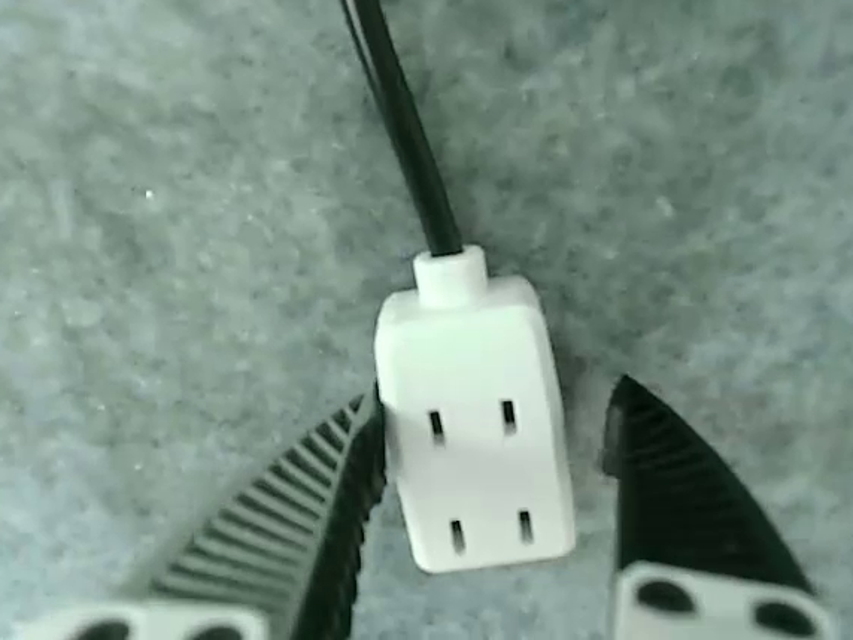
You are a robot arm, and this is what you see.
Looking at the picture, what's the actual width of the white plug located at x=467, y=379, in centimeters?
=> Around 2.9cm, I'd say.
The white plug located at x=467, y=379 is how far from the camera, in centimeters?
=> Approximately 11.1cm.
